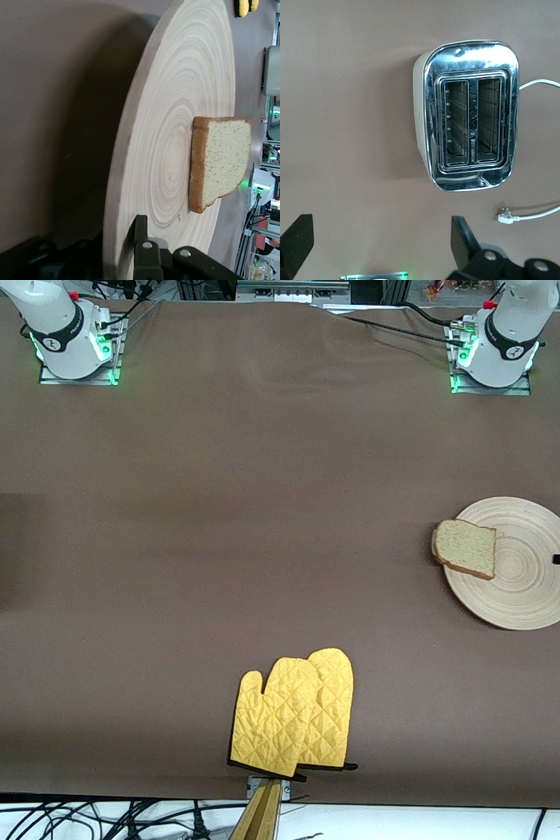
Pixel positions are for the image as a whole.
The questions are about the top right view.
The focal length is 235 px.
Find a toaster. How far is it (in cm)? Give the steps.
Position in the image: (471, 131)
Opposite edges: (464, 41), (468, 190)
Apparent span = sqrt((468 - 464)^2 + (190 - 41)^2) = 149 px
True span ≈ 24.7 cm
Depth = focal length * true span / apparent span = 235 * 24.7 / 149 = 39.0 cm
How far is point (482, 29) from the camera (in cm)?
50.4
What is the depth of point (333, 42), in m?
0.495
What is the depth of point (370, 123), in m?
0.546
